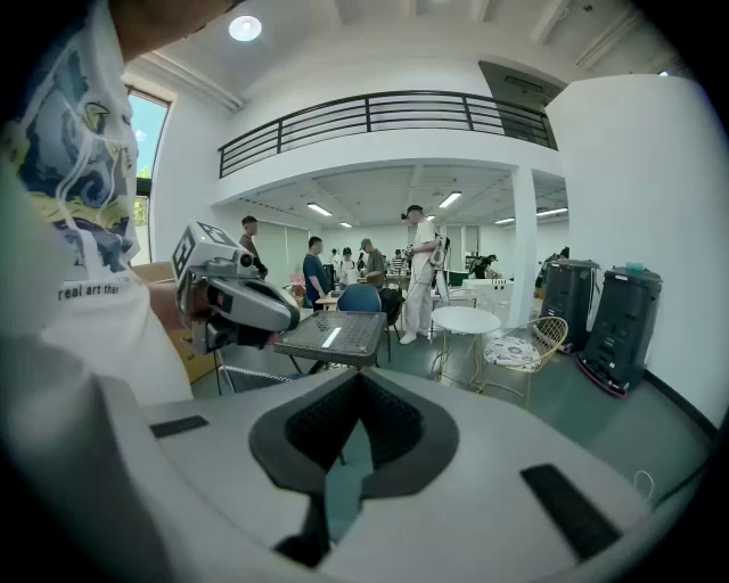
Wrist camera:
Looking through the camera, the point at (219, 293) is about 142 millimetres away.
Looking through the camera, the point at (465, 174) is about 2719 millimetres away.
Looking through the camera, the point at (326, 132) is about 2154 millimetres away.
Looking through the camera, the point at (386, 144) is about 1927 millimetres away.
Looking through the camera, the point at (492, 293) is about 3970 millimetres away.
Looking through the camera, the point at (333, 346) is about 878 millimetres away.
